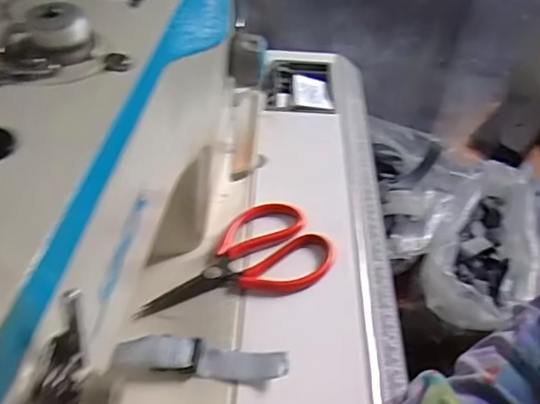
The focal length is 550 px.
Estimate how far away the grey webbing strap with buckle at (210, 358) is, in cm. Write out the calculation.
Edges: (115, 348), (288, 368)
Actual size: about 12.3 cm
Size in the image = sqrt((288 - 115)^2 + (368 - 348)^2) = 174 px
Depth = focal length * actual size / size in the image = 550 * 12.3 / 174 = 38.9 cm
